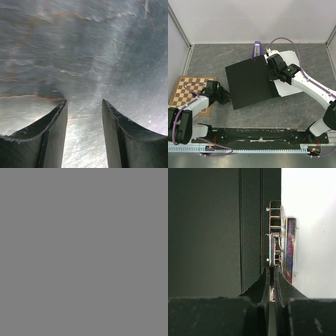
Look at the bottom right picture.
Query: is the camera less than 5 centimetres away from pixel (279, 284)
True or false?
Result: False.
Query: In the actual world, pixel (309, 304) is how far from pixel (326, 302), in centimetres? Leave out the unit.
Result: 0.4
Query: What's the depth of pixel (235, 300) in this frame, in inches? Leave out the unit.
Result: 1.4
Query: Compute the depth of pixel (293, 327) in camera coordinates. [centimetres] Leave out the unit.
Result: 3.0
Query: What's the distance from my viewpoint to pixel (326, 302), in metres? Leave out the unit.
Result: 0.031
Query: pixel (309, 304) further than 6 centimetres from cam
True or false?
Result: False.
